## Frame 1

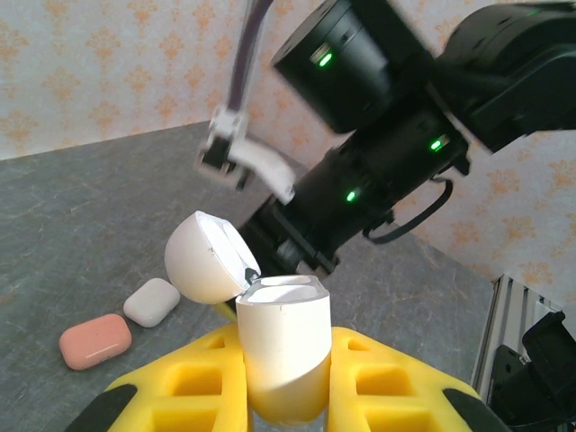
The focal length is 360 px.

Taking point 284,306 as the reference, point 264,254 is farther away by 15.7 centimetres.
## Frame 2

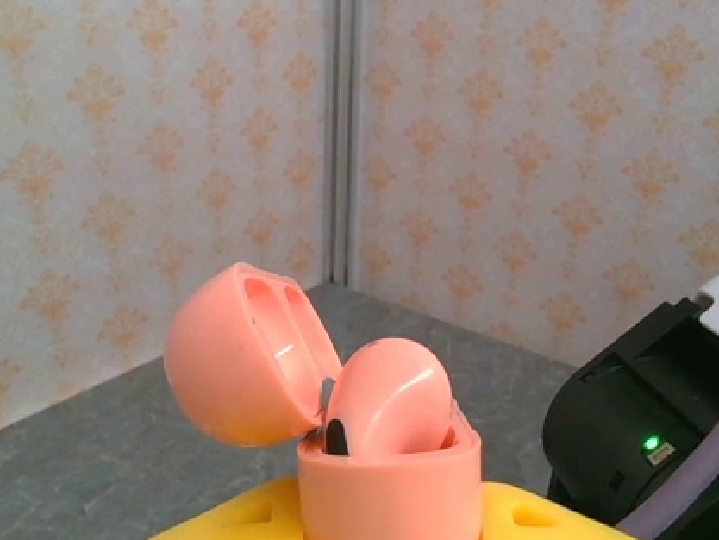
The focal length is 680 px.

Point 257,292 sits 8.0 centimetres from the camera.
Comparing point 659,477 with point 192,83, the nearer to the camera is point 659,477.
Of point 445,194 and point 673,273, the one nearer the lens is point 673,273.
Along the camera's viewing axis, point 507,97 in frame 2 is 78.5 centimetres out.
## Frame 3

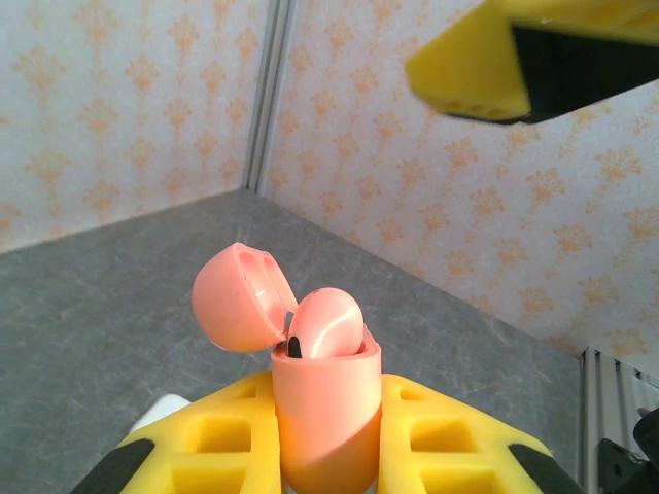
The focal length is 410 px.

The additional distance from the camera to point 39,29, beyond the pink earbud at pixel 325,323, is 39.8 centimetres.
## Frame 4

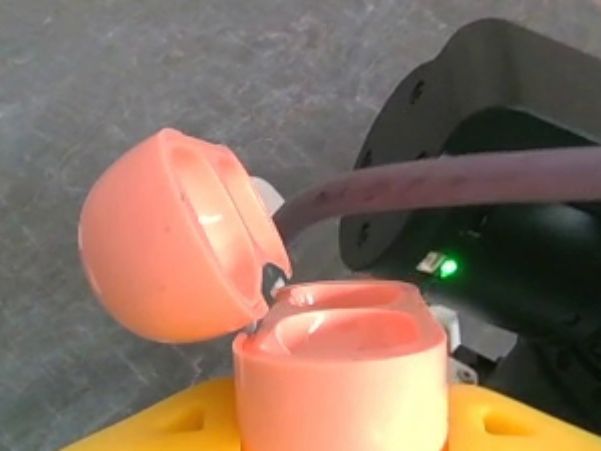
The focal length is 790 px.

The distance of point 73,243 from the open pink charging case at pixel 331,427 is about 33.7 centimetres.
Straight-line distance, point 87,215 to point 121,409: 28.3 centimetres.
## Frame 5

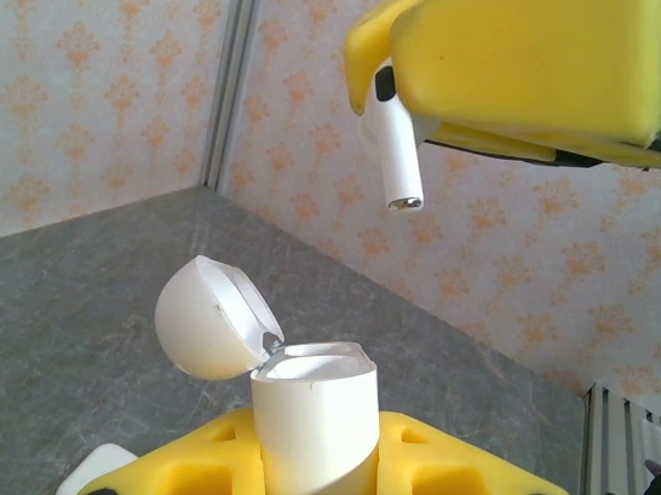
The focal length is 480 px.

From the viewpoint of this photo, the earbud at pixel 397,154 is 7.9 centimetres away.
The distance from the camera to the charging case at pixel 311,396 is 7.0 centimetres.
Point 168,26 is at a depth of 68.5 centimetres.
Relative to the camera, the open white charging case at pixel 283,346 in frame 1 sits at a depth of 7.2 centimetres.
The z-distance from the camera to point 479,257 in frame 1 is 71.2 centimetres.
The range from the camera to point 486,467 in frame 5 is 7.2 centimetres.
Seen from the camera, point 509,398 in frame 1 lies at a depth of 42.1 centimetres.
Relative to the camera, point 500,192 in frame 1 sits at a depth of 65.1 centimetres.
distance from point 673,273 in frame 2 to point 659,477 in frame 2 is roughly 60.7 centimetres
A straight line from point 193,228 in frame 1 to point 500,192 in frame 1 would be 71.4 centimetres long.
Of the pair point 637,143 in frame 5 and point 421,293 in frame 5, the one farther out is point 421,293 in frame 5.
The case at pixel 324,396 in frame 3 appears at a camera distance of 7.0 centimetres.
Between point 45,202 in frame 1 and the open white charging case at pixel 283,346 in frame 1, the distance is 53.1 centimetres.
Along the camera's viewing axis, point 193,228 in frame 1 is 7.8 centimetres out.
